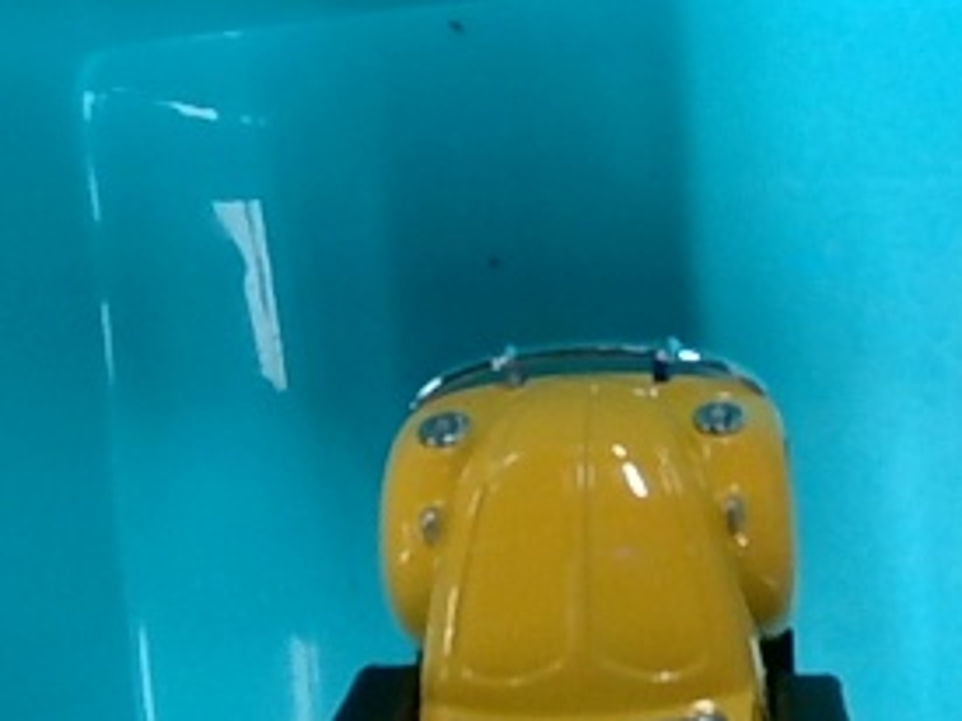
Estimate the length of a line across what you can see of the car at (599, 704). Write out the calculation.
True span ≈ 3.6 cm
Edge pixels: (421, 708), (767, 701)
Apparent span = √((767 - 421)² + (708 - 701)²) = 346 px
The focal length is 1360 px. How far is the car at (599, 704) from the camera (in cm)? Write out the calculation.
Depth = focal length · true span / apparent span = 1360 · 3.6 / 346 = 14.2 cm
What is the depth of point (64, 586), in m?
0.213
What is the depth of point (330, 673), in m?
0.224
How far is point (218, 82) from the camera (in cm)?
22.3
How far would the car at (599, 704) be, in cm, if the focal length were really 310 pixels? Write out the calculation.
Depth = focal length · true span / apparent span = 310 · 3.6 / 346 = 3.2 cm
